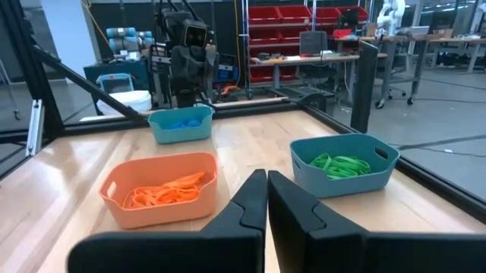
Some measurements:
A crop window starts centred on the image; to move it farther from the orange basket at (146, 171), should it slide left or right? Return JSON. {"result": "right"}
Would turning the camera right reduce the error in centring the orange basket at (146, 171)? Return JSON. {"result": "no"}
